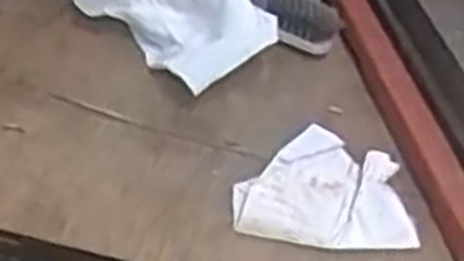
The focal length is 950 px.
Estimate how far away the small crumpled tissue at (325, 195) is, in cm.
29.6
